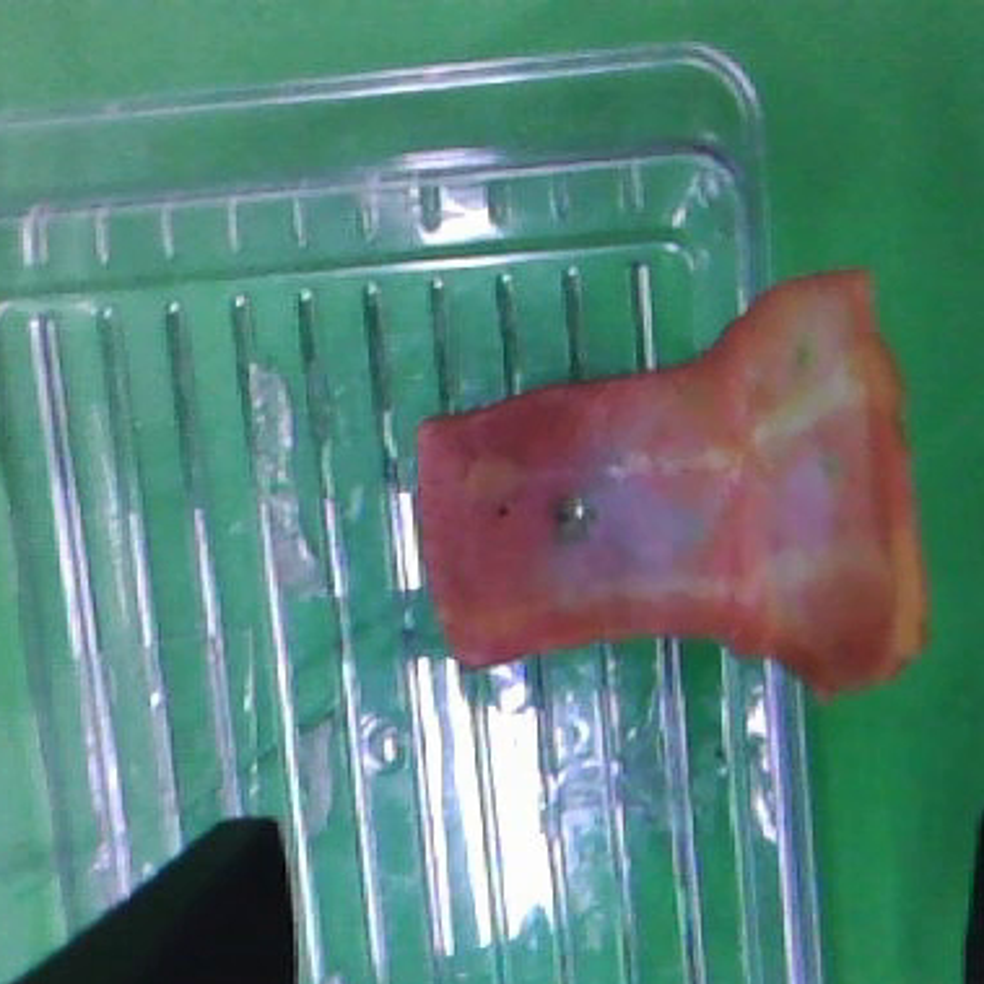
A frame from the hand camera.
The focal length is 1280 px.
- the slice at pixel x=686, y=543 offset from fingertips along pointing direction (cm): 9
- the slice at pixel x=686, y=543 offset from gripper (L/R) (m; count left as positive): -0.01
